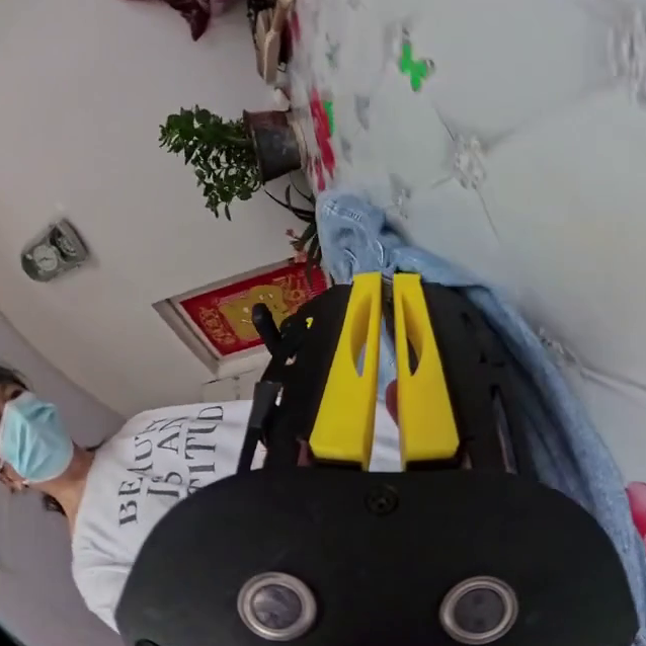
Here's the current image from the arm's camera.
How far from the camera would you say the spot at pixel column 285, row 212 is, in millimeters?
Close to 1534 millimeters.
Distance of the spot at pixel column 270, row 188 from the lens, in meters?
1.305 meters.
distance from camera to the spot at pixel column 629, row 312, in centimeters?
It's roughly 7.0 centimeters from the lens.
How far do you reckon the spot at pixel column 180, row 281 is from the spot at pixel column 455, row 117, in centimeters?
My estimate is 195.1 centimeters.
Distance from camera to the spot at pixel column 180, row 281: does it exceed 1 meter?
Yep
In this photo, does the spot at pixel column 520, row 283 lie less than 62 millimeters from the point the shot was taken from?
Nope
